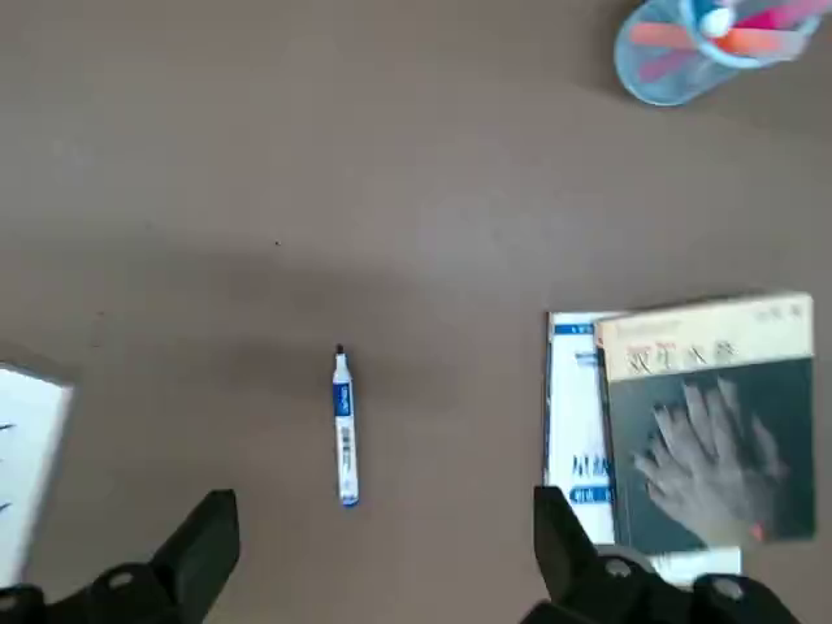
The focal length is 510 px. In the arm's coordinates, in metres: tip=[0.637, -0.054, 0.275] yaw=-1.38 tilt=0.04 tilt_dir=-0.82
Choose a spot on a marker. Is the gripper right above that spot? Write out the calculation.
Marker: at (342, 380)
Spot straight below the gripper: (397, 349)
Offset right in the image ≈ -0.045 m
Offset up in the image ≈ -0.023 m
Image right, in the arm's axes = (cos(yaw), sin(yaw)) = (cos(-1.38), sin(-1.38)) = (0.190, -0.982)
Image up, in the arm's axes = (-sin(yaw), cos(yaw)) = (0.982, 0.190)
Move = offset right × image right + offset up × image up = -0.045 × (0.190, -0.982) + (-0.023) × (0.982, 0.190) = (-0.031, 0.040) m
New position = tip + move = (0.637, -0.054) + (-0.031, 0.040) = (0.606, -0.014) m
Distance to move = √((-0.031)² + 0.040²) = 0.051 m
Lined up (within 0.02 m)? 0.051 ≥ 0.02, so no
